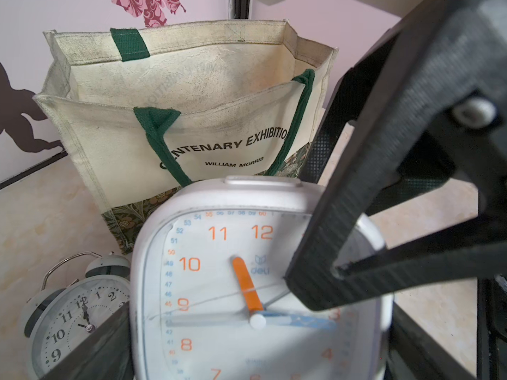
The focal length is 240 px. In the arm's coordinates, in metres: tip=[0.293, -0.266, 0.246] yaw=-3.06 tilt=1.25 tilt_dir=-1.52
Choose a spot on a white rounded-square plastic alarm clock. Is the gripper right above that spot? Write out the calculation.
White rounded-square plastic alarm clock: pixel (204, 345)
Going straight down, the gripper lands at: (252, 314)
Offset right in the picture ≈ -0.017 m
Offset up in the picture ≈ -0.012 m
Picture right, in the arm's axes = (cos(yaw), sin(yaw)) = (cos(-3.06), sin(-3.06)) = (-0.997, -0.082)
Picture up, in the arm's axes = (-sin(yaw), cos(yaw)) = (0.082, -0.997)
Move = offset right × picture right + offset up × picture up = -0.017 × (-0.997, -0.082) + (-0.012) × (0.082, -0.997) = (0.016, 0.013) m
New position = tip + move = (0.293, -0.266) + (0.016, 0.013) = (0.309, -0.253) m
Distance to move = √(0.016² + 0.013²) = 0.021 m
Lined up (within 0.02 m)? 0.021 ≥ 0.02, so no
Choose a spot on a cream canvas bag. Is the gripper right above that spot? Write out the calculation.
Cream canvas bag: pixel (115, 150)
Going straight down, the gripper lands at: (252, 314)
Offset right in the picture ≈ -0.133 m
Offset up in the picture ≈ 0.157 m
Picture right, in the arm's axes = (cos(yaw), sin(yaw)) = (cos(-3.06), sin(-3.06)) = (-0.997, -0.082)
Picture up, in the arm's axes = (-sin(yaw), cos(yaw)) = (0.082, -0.997)
Move = offset right × picture right + offset up × picture up = -0.133 × (-0.997, -0.082) + 0.157 × (0.082, -0.997) = (0.145, -0.146) m
New position = tip + move = (0.293, -0.266) + (0.145, -0.146) = (0.438, -0.412) m
Distance to move = √(0.145² + (-0.146)²) = 0.206 m
Lined up (within 0.02 m)? 0.206 ≥ 0.02, so no
